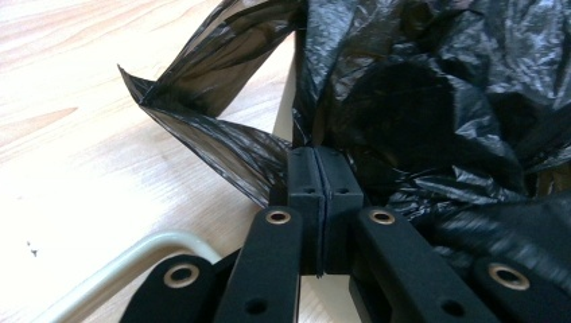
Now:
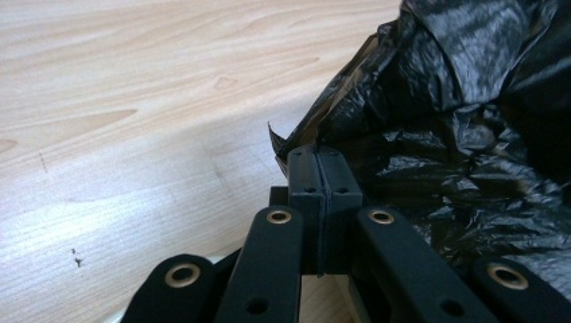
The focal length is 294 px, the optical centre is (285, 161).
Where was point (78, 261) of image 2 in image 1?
[34, 252]
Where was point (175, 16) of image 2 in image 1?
[108, 12]
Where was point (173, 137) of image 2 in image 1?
[117, 129]
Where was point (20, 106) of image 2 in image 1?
out of view
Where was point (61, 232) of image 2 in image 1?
[14, 227]
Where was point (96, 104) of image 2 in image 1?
[36, 106]
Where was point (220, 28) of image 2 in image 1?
[155, 19]
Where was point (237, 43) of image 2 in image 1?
[174, 32]
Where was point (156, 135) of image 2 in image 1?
[100, 128]
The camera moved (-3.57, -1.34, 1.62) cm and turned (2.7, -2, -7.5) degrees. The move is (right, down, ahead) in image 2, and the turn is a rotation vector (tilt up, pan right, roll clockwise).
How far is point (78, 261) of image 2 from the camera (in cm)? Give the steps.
Match in image 1: (34, 252)
Lens distortion: small
Without the rotation = (34, 252) rotated by (-2.7, 2, 7.5) degrees = (38, 232)
Disparity in x = 38 - 78 = -40 px
Pixels from centre = 38 - 285 = -247 px
Depth = (focal length * move right - pixels from centre * move ahead) / disparity = (294 * (-3.57) - (-247) * 1.62) / (-40) = (-1049.58 - (-400.14)) / (-40) = -649.44 / (-40) = 16.2 cm
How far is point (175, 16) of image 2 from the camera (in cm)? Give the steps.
Match in image 1: (108, 12)
Lens distortion: small
Without the rotation = (108, 12) rotated by (-2.7, 2, 7.5) degrees = (145, 12)
Disparity in x = 145 - 175 = -30 px
Pixels from centre = 145 - 285 = -140 px
Depth = (focal length * move right - pixels from centre * move ahead) / disparity = (294 * (-3.57) - (-140) * 1.62) / (-30) = (-1049.58 - (-226.8)) / (-30) = -822.78 / (-30) = 27.4 cm
